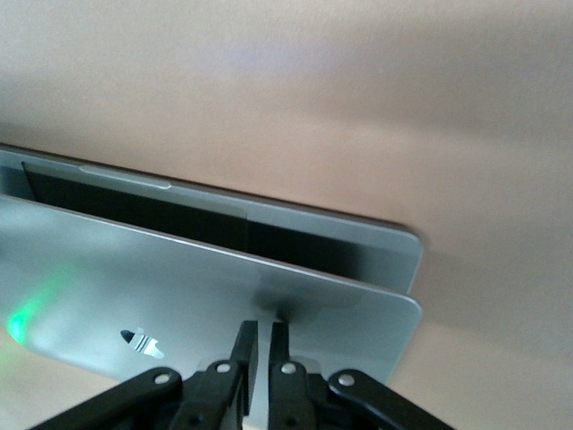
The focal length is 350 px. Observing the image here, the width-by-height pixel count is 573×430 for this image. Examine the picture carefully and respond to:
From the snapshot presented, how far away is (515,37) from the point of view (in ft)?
0.376

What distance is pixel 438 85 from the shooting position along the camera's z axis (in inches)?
5.03

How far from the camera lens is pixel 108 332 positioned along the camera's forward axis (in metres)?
0.207

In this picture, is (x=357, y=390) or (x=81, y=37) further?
(x=81, y=37)

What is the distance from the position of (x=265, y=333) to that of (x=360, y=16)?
138 mm

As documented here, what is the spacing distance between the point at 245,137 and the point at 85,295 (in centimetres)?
12.9

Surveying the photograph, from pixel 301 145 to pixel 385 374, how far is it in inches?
4.37

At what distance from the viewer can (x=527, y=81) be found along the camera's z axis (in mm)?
120

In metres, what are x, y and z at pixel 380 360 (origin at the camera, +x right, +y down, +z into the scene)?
(0.041, 0.064, 0.153)

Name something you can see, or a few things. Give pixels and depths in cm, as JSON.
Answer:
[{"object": "lid", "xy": [179, 296], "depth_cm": 16.7}, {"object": "narrow dark slit", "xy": [134, 206], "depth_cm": 18.8}]

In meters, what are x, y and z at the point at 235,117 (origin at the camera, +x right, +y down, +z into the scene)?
(-0.024, -0.044, 0.155)

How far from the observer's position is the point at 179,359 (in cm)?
19.8

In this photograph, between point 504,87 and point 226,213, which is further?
point 226,213

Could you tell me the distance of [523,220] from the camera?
0.478ft

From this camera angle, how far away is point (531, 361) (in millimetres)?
183

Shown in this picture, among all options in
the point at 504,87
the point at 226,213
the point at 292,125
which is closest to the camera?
the point at 504,87

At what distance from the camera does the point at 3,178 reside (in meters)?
0.205
